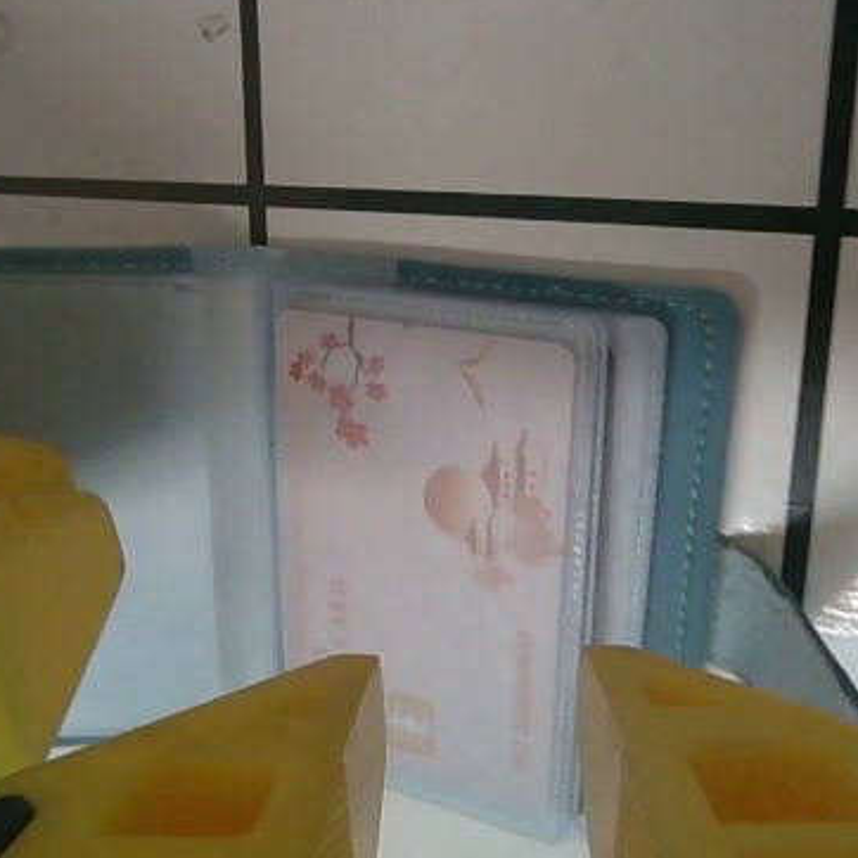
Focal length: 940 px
> From fingertips to the card at (x=425, y=439), what's the distance? Report lengths in m.
Looks like 0.069 metres.
